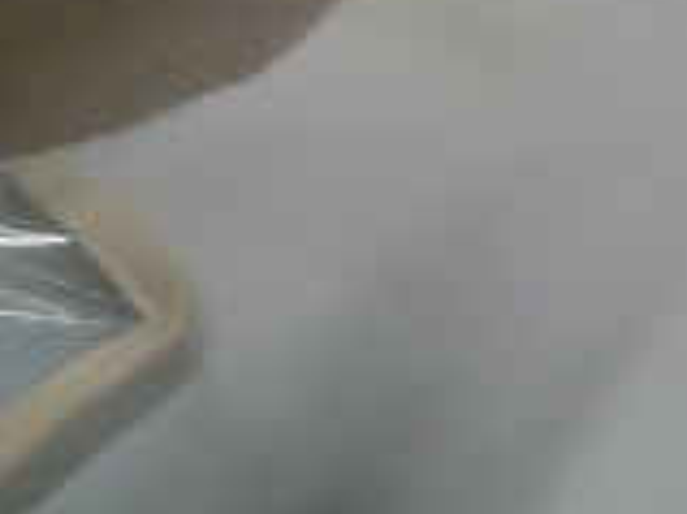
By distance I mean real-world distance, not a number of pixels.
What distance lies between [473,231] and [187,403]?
73mm

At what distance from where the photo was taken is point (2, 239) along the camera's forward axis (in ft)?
0.528

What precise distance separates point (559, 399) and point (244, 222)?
6.8 centimetres

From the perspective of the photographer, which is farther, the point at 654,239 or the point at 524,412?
the point at 654,239

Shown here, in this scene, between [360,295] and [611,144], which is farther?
[611,144]

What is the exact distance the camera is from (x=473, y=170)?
212mm

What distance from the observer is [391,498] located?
156mm

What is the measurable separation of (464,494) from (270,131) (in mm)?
89

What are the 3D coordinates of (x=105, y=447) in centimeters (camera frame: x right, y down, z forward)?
(-3.8, 3.0, 15.0)

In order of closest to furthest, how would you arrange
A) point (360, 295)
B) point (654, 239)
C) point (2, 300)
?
point (2, 300) → point (360, 295) → point (654, 239)

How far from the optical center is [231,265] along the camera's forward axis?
0.179 metres

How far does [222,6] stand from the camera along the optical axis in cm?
6.3

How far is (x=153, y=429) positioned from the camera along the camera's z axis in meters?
0.154

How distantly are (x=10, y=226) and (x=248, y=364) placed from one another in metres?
0.048

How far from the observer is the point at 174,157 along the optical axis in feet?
0.637

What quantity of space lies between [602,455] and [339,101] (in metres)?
0.096

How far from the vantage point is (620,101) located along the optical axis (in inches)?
9.47

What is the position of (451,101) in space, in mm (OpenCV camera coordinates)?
(26, -38, 226)

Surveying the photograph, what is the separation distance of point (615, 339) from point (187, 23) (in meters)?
0.146

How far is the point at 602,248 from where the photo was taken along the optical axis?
20.5 centimetres

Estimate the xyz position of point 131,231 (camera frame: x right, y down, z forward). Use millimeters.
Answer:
(-39, -5, 171)

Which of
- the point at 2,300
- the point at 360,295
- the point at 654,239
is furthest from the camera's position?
the point at 654,239
